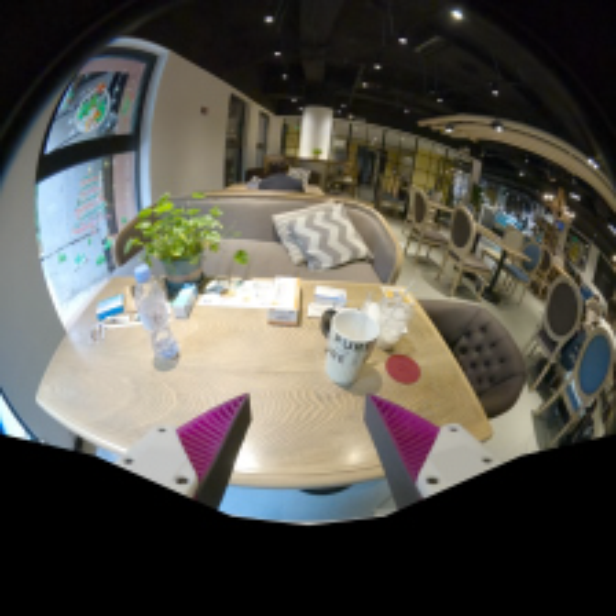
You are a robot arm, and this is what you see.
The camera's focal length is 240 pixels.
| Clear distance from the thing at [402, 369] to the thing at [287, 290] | 243 millimeters |
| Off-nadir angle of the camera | 54 degrees |
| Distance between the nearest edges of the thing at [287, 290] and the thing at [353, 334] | 96 millimeters |
